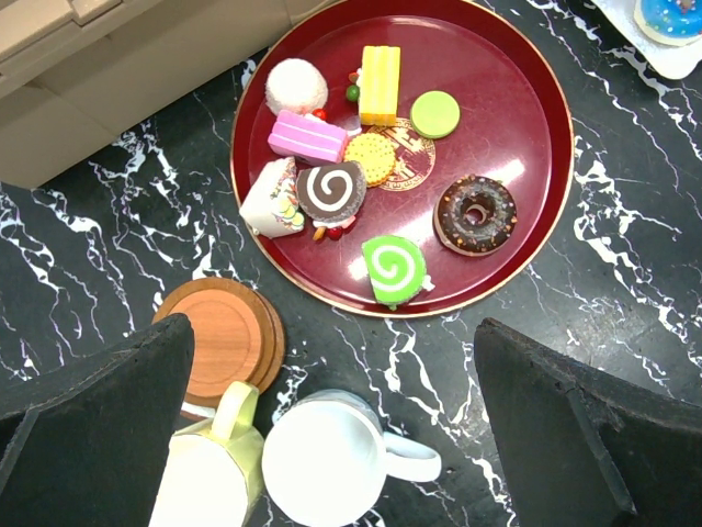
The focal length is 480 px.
Which of left or right would make the claim 'the chocolate donut located at (478, 197) isn't on the gripper's ___' a lie, judging by the camera view?
Answer: right
When the pale yellow mug located at (210, 491) and the white mug located at (332, 456) are slid together sideways, which edge of the white mug located at (332, 456) makes contact, right or left?
Answer: left
If you cut the photo vertically between the pale yellow mug located at (210, 491) and the chocolate donut located at (478, 197), would the chocolate donut located at (478, 197) be on the left-hand piece?
Answer: no
